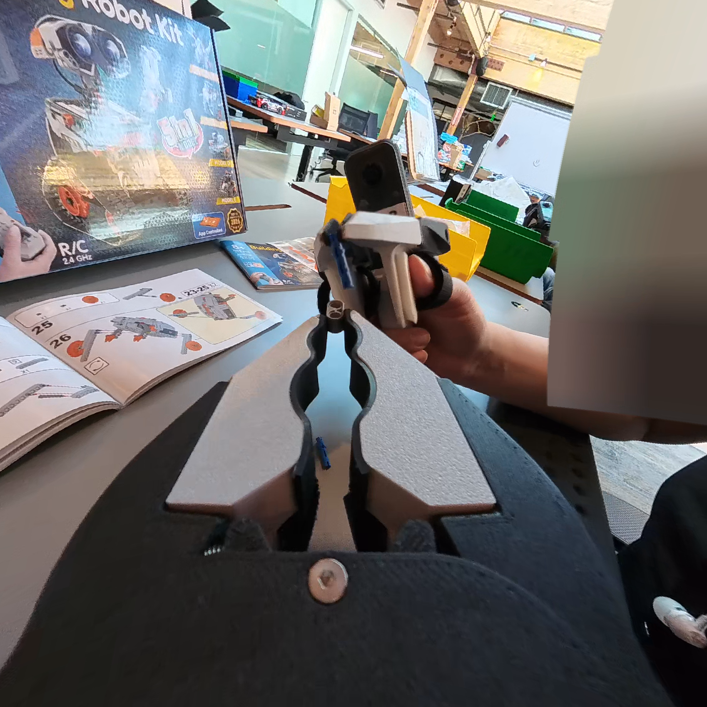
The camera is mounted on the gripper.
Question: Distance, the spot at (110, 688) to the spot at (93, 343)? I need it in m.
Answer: Just about 0.258m.

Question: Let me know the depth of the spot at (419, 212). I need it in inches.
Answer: It's roughly 27.3in from the lens.

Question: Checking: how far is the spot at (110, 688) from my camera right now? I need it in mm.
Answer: That's 40mm.

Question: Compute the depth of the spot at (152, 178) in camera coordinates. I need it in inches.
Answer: The depth is 12.8in.

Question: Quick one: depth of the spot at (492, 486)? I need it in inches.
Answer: Its depth is about 2.7in.

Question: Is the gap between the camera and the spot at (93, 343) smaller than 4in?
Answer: no

